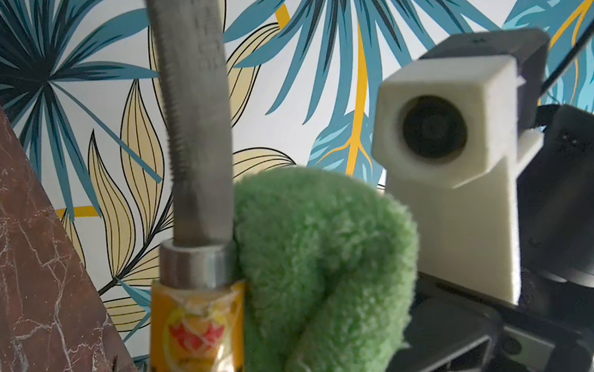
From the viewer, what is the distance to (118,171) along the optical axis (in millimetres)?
533

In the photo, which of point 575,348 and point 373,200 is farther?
point 575,348

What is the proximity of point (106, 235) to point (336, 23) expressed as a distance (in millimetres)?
429

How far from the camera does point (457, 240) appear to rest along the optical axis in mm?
156

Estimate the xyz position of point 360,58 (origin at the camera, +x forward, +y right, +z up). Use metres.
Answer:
(0.589, 0.075, 0.156)

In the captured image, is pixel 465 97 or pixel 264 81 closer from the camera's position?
pixel 465 97

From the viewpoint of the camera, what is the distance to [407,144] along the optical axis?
0.465 feet

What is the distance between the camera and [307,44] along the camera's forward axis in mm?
566

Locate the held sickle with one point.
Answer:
(196, 286)

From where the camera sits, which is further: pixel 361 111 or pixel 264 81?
pixel 361 111

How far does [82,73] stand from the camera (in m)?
0.49

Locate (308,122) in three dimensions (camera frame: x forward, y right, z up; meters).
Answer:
(0.591, 0.008, 0.081)

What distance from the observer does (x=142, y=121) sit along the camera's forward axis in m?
0.53

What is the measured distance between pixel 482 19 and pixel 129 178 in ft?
1.69

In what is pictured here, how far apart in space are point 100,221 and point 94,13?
267 mm

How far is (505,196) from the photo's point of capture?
0.14 metres

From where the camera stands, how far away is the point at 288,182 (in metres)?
0.08

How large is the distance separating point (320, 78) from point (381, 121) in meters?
0.45
